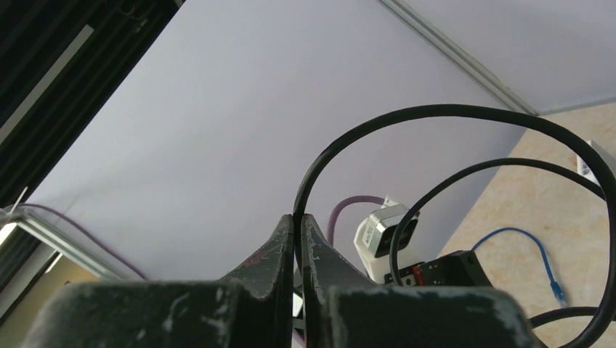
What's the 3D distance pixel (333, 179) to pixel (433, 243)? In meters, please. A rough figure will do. 0.34 meters
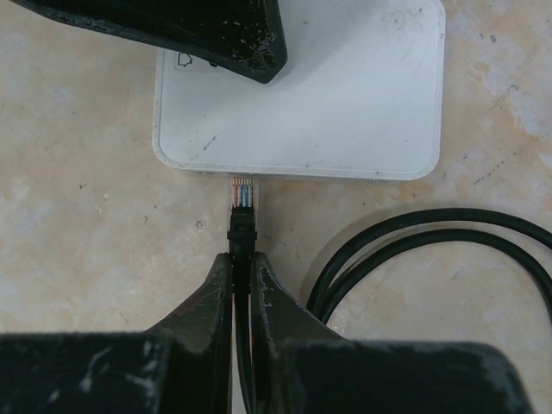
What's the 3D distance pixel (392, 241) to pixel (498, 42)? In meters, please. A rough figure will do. 0.09 meters
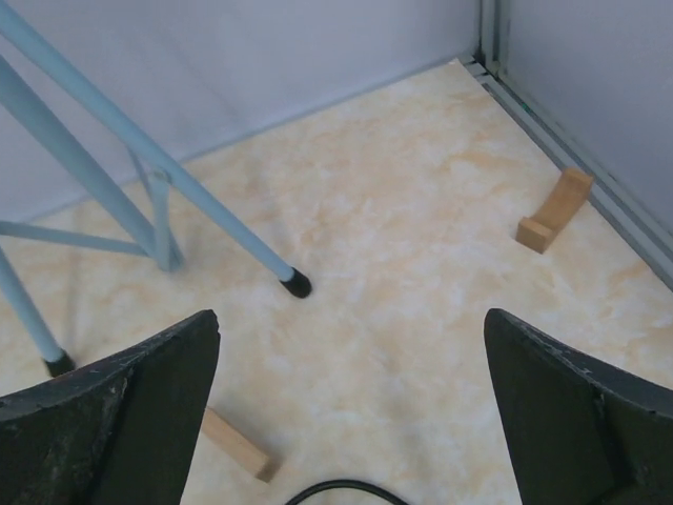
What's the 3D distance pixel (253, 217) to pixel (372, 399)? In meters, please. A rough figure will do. 0.22 meters
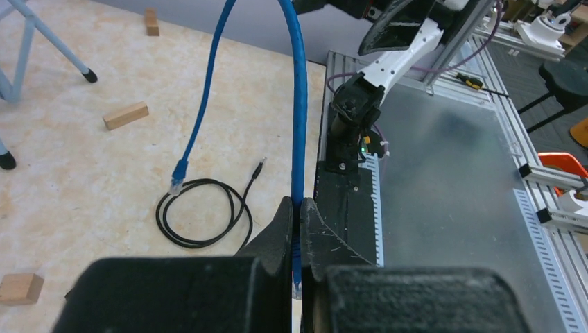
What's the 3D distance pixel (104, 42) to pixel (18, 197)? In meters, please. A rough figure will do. 0.39 meters
